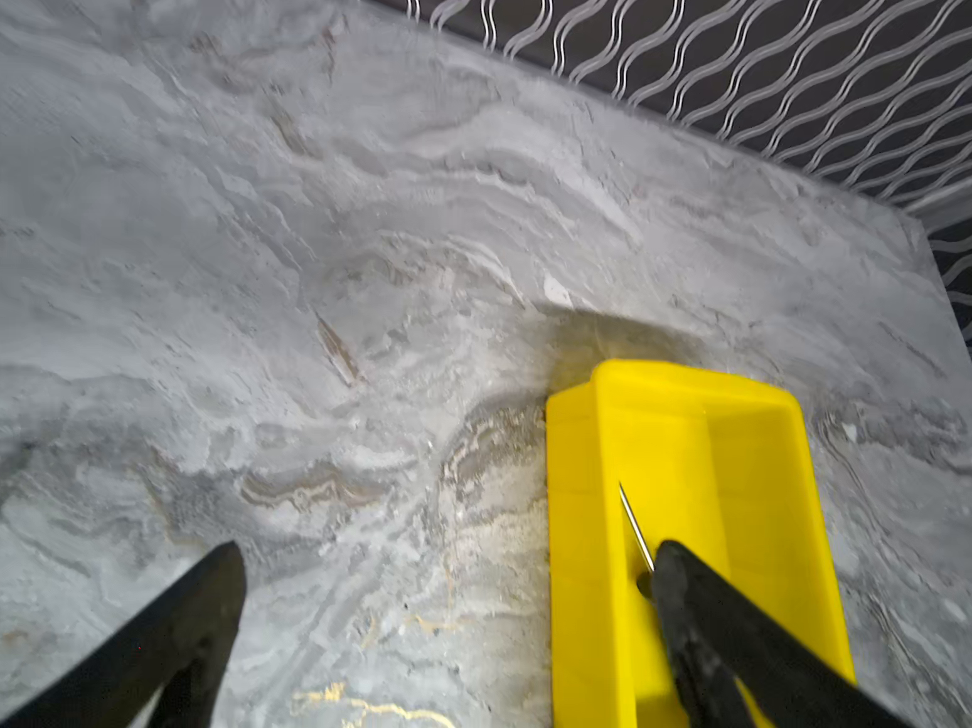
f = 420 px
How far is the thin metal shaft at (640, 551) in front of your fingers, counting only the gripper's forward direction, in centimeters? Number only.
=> 14.6
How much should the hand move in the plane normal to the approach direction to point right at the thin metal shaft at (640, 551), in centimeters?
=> 13.9 to the right, then 18.4 down
